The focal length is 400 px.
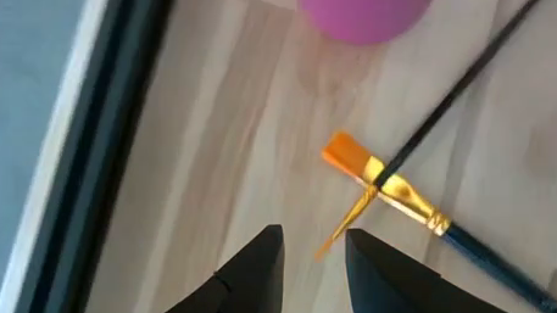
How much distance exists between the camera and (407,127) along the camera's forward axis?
0.167m

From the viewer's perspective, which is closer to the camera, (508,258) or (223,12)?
(508,258)

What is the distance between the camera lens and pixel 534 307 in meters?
0.155

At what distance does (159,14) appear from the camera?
0.576 feet

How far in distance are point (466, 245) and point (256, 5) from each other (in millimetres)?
134

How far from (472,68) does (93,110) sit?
15.8 cm

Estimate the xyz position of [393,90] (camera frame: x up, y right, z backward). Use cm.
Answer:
(2.8, 4.9, -16.9)

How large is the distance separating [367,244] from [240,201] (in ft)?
0.286

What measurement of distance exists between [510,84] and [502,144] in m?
0.025

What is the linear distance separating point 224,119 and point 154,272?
0.074m

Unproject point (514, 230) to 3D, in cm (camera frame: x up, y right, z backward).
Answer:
(-3.0, 9.7, -15.9)

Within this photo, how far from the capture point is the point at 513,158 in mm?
162

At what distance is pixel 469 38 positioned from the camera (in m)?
0.167

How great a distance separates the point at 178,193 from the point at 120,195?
1.07 inches

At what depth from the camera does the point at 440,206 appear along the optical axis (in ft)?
0.534

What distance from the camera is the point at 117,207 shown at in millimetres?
176

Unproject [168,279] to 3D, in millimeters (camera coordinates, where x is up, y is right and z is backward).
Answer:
(-54, -48, -171)

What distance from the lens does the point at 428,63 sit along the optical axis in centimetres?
16.8

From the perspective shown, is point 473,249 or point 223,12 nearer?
point 473,249

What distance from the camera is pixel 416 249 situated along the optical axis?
162 mm
